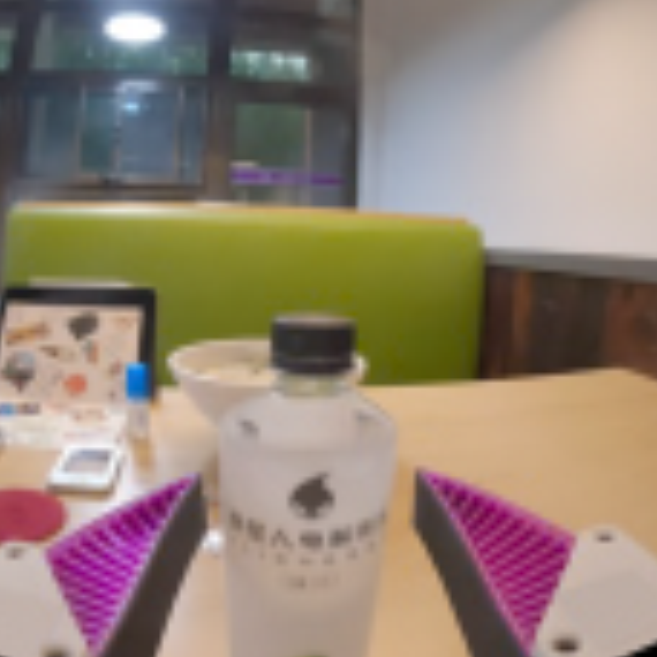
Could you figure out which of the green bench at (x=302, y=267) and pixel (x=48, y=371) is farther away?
The green bench at (x=302, y=267).
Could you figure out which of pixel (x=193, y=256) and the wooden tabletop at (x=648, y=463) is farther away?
Pixel (x=193, y=256).
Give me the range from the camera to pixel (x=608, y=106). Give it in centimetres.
112.4cm.
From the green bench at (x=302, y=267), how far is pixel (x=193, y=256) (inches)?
10.2in.
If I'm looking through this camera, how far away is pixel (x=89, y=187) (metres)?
2.585m.
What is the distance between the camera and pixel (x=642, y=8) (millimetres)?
909mm.
